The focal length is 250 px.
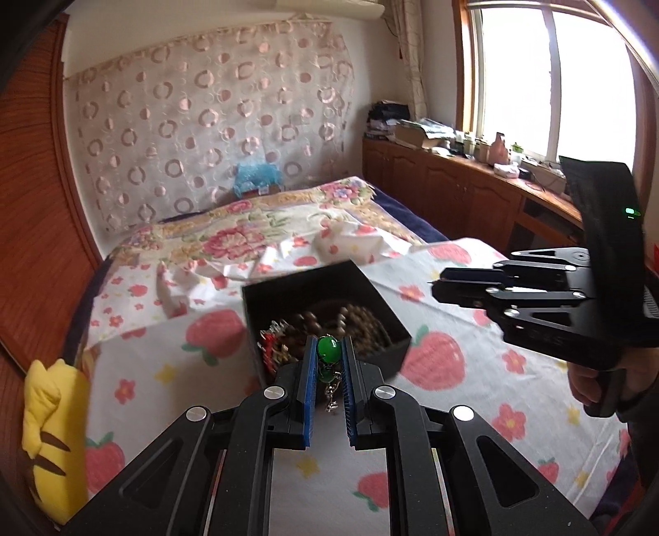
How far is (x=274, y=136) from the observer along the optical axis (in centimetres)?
174.9

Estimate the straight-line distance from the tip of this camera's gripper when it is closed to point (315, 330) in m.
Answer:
0.108

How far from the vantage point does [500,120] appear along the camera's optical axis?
4.237 ft

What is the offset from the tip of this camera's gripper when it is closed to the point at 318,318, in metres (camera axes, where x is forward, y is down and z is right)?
(0.158, 0.009, -0.012)

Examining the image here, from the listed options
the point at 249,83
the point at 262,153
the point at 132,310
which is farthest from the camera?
the point at 262,153

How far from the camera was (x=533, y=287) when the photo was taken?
145 millimetres

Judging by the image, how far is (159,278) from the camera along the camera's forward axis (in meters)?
0.782

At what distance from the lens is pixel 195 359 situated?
0.247 meters

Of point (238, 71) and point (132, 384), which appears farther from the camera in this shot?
point (238, 71)

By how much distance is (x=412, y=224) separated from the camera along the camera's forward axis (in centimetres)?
109.0

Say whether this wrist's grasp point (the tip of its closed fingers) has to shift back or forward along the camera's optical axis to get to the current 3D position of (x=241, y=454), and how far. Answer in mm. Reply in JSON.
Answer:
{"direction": "back", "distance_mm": 84}

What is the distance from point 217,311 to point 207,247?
0.792m

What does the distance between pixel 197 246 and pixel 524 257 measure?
1.122m

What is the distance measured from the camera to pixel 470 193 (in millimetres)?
1264

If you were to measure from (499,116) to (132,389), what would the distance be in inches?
90.65

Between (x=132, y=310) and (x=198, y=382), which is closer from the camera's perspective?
(x=198, y=382)

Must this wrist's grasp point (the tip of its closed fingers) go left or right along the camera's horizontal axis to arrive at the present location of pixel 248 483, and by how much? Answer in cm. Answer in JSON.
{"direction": "left", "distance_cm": 1.7}

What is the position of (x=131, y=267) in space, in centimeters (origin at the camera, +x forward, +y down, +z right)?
(80.6, -5.4, -80.8)

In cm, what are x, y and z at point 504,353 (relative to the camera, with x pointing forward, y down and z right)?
(23.8, 8.6, 20.6)

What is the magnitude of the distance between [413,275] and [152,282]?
34.13 inches

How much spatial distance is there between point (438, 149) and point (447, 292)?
170.6cm

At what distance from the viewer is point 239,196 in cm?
174.3

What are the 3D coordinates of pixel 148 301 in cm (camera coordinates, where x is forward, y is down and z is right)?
(68.3, 7.0, -59.7)

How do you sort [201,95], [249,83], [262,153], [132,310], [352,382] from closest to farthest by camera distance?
[352,382]
[132,310]
[201,95]
[249,83]
[262,153]

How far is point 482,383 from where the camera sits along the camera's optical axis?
0.703 feet

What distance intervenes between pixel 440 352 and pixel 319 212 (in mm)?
1044

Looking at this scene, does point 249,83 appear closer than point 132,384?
No
